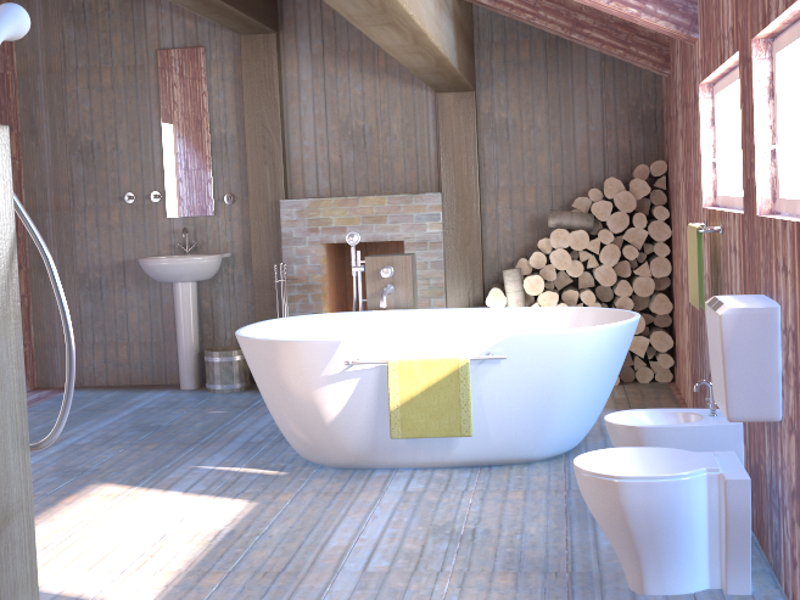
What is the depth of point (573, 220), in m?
6.97
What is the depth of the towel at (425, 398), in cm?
481.8
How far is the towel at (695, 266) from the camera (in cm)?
475.0
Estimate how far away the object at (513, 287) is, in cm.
703.6
